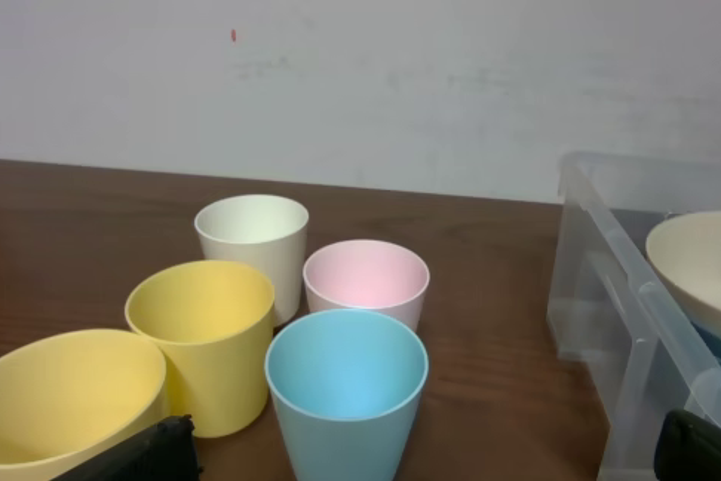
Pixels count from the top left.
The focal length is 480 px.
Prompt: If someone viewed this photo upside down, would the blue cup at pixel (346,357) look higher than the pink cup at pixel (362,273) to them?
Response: yes

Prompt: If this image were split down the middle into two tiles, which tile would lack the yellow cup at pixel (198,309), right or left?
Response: right

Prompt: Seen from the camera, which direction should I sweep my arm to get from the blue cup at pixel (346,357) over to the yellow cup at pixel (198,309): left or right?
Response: left

